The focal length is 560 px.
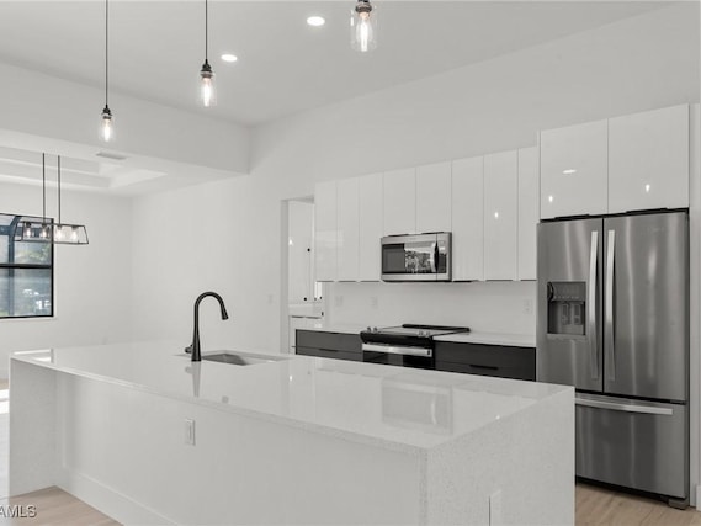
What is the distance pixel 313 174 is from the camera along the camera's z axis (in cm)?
581

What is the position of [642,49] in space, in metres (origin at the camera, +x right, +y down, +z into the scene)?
(1.95, -1.42, 3.78)

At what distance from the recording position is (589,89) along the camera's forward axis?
4.01 metres

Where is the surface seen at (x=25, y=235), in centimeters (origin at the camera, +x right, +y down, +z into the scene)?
(-327, -27, 564)

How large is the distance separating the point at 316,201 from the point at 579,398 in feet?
9.98

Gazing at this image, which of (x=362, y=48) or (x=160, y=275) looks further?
(x=160, y=275)

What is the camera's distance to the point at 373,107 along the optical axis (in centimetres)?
529

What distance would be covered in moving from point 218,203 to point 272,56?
286 cm

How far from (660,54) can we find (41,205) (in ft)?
24.6

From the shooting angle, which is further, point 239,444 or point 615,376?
point 615,376

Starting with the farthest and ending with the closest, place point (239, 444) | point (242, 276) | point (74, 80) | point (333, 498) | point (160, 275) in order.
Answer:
point (160, 275) → point (242, 276) → point (74, 80) → point (239, 444) → point (333, 498)

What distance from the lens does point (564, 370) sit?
11.6ft

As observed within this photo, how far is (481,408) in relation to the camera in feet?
5.98

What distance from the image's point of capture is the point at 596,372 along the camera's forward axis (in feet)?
11.2

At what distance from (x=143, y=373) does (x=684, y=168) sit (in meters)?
3.06

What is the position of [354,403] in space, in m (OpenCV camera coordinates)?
(0.01, 0.47, 1.89)

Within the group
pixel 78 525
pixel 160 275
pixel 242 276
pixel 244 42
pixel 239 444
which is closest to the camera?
pixel 239 444

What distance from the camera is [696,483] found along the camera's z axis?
10.4 ft

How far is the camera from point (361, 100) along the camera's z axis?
5384 mm

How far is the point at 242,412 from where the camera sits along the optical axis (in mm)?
1855

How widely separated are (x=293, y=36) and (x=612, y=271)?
8.88 feet

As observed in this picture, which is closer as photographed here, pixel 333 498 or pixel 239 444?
pixel 333 498

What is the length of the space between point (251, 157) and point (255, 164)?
11 cm
